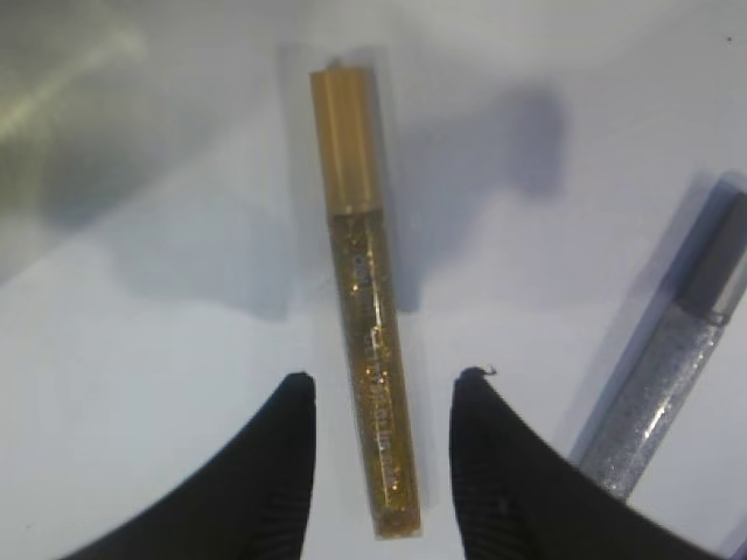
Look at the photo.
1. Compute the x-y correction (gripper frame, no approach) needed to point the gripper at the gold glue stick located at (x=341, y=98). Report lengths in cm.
left 1.0, then up 6.0
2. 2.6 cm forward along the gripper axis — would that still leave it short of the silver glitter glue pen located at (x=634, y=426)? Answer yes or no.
Yes.
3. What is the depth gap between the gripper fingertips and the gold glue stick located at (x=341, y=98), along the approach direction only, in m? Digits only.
0.041
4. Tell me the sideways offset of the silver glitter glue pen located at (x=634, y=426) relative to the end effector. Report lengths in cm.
right 7.2
